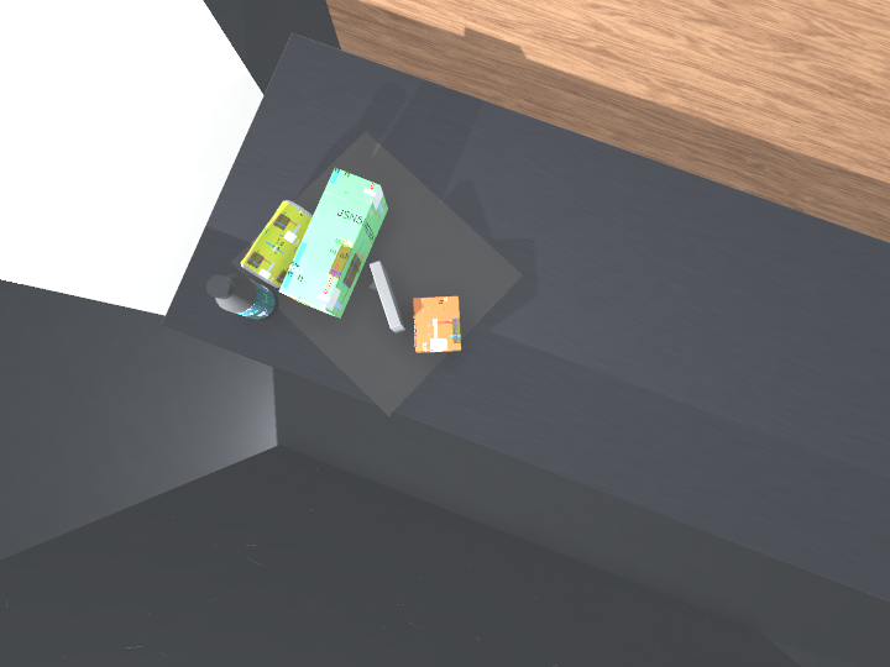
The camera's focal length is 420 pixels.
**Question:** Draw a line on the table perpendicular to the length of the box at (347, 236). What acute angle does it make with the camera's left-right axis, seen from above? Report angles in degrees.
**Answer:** 21

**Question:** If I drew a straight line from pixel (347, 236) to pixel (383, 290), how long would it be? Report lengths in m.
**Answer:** 0.09

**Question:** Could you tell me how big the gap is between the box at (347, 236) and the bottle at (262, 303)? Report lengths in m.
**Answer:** 0.03

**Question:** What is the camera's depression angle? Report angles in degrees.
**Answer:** 84

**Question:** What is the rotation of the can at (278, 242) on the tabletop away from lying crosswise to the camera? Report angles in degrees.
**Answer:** 58

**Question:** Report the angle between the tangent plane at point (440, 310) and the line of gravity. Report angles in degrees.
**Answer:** 90

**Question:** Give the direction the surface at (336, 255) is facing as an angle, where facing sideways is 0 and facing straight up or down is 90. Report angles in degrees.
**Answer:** 90

